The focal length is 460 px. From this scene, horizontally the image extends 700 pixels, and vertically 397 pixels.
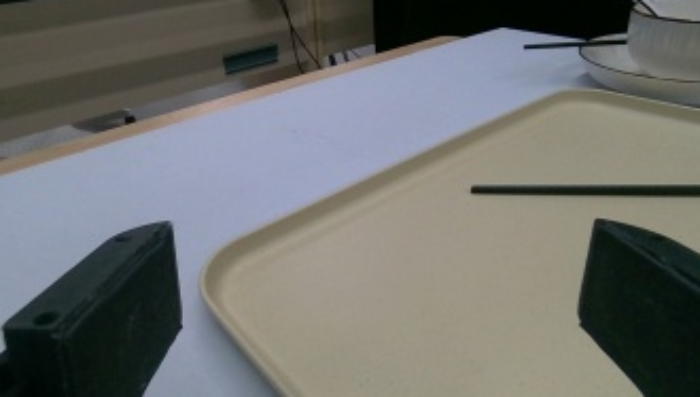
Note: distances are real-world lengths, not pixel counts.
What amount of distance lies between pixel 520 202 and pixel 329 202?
0.376ft

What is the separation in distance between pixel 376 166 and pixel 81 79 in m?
1.198

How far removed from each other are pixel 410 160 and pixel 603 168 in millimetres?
127

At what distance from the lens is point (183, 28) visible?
4.381 ft

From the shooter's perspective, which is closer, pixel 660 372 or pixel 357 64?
pixel 660 372

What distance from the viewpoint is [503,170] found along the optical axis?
1.036 ft

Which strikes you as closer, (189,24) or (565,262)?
(565,262)

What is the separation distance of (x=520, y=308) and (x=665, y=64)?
30.0 centimetres

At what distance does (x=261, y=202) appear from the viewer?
296 mm

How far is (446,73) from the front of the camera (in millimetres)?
518

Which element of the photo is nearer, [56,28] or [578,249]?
[578,249]

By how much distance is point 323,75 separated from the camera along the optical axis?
1.968 feet

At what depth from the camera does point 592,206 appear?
0.273m

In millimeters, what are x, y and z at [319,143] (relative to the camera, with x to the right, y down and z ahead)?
(-26, -44, 373)

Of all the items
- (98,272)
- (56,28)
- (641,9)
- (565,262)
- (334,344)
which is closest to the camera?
(98,272)

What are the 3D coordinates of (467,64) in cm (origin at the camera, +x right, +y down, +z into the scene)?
(13.5, -15.4, 54.5)

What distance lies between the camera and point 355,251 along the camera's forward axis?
247 mm

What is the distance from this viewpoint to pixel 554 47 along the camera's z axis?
1.766ft

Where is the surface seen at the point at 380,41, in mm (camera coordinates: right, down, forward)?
(101, -530, 1582)

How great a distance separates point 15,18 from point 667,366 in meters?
1.403

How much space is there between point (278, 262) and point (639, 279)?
0.601 feet

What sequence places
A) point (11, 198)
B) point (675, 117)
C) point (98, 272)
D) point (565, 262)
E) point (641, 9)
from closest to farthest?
point (98, 272) < point (565, 262) < point (11, 198) < point (675, 117) < point (641, 9)

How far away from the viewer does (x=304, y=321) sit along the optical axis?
0.204 meters
